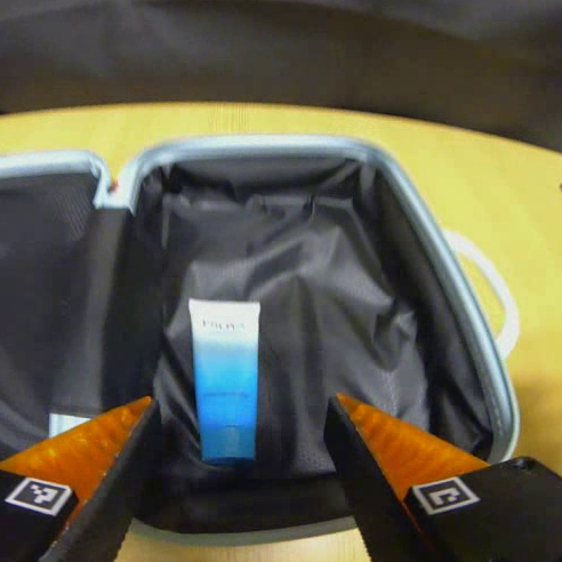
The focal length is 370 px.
check: width of the blue tube < 0.02 metres? nope
The blue tube is how far from the camera? Report lengths in meters. A rough figure will do. Digits only. 0.21
